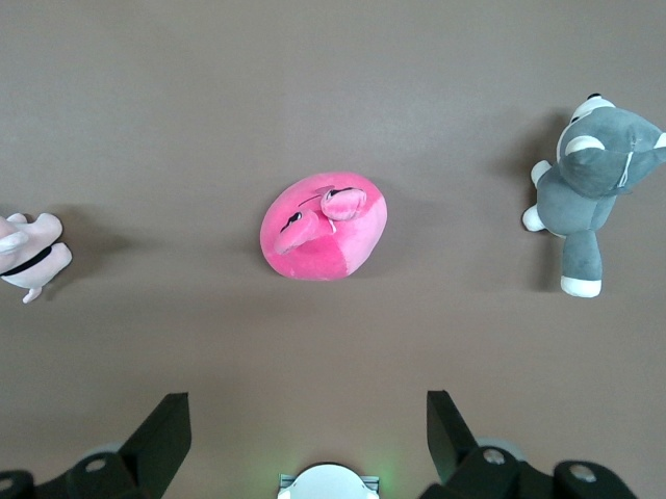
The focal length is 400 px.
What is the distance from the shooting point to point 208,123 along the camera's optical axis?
0.626 m

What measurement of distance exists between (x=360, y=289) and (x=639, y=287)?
18.54 inches

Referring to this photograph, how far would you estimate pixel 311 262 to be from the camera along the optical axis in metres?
0.535

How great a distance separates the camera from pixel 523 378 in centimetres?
70.7

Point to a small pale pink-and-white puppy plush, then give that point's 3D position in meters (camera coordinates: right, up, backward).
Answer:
[26,256], at (-0.459, -0.008, -0.592)

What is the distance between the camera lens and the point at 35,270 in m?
0.617

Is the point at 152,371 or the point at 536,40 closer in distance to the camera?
the point at 536,40

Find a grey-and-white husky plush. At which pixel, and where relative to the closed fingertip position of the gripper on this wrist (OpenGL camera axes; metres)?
(587, 182), offset (0.335, 0.148, -0.351)

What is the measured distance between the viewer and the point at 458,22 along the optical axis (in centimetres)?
59.5

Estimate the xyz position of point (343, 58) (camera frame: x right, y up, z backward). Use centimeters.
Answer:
(1.3, 29.1, -60.6)

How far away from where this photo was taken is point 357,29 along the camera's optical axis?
59.8 centimetres

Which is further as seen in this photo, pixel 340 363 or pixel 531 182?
pixel 340 363

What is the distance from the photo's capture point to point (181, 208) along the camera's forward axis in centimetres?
65.2

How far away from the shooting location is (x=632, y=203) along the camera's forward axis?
0.645 m

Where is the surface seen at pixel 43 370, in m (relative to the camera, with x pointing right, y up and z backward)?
(-0.520, -0.213, -0.709)

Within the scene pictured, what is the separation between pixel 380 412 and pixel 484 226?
37.4cm

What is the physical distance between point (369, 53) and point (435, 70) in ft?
0.337

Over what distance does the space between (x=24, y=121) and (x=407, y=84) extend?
23.63 inches

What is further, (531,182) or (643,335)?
(643,335)
